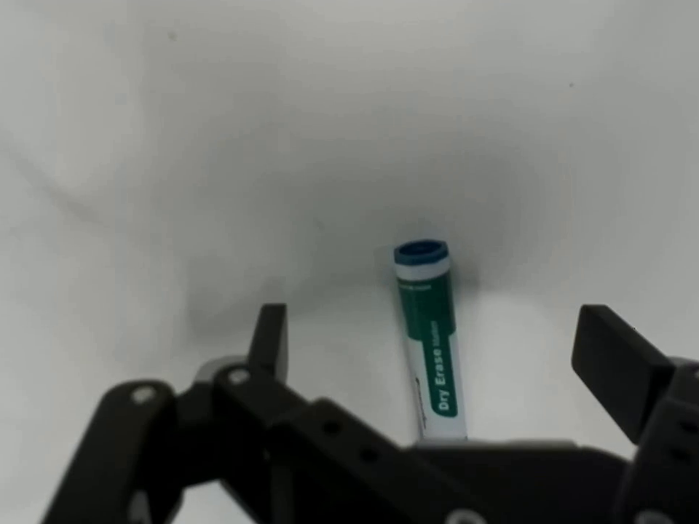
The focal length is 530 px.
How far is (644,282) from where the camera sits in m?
0.212

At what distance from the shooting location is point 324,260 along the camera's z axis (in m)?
0.201

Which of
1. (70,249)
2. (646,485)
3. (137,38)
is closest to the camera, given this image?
(646,485)

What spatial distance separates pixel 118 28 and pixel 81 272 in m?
0.087

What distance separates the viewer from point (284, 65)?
0.583ft

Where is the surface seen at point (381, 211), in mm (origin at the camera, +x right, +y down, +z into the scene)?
(12, -19, 196)

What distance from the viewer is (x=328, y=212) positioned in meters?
0.195

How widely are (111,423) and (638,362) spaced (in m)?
0.117

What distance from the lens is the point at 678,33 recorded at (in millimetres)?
181

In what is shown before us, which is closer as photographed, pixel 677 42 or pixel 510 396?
pixel 677 42

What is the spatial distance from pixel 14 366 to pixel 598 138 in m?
0.236

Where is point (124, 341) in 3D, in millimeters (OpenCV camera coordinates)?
(-89, 31, 207)

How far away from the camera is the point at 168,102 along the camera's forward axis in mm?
179

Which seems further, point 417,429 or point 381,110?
point 417,429

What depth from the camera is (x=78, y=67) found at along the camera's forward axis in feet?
0.569

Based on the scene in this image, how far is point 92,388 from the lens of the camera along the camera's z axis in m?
0.212

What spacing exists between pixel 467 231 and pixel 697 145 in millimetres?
85

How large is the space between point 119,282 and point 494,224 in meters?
0.142

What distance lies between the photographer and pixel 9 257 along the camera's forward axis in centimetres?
19.2

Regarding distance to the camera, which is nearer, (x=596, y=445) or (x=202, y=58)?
(x=202, y=58)

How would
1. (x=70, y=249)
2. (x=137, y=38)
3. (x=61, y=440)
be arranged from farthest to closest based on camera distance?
(x=61, y=440) > (x=70, y=249) > (x=137, y=38)

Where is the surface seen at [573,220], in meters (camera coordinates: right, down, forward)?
(0.083, -0.015, 0.202)

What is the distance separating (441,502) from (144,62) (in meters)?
0.163
